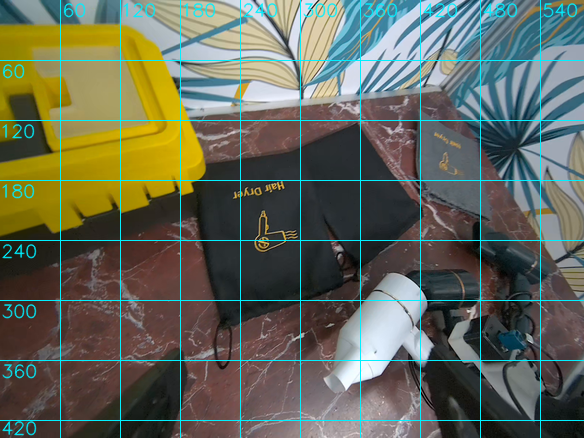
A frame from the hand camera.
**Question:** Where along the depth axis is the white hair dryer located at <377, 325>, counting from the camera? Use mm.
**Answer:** 299 mm

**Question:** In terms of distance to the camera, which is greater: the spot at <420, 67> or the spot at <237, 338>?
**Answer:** the spot at <420, 67>

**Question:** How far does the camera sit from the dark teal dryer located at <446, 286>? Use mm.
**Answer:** 399 mm

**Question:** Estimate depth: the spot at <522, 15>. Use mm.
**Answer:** 579 mm

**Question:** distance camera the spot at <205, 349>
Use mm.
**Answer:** 338 mm

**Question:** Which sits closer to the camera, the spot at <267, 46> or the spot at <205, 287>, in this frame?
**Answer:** the spot at <205, 287>

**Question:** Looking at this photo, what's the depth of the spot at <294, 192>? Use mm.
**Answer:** 444 mm

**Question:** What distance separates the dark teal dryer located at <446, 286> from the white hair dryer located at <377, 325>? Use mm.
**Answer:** 185 mm

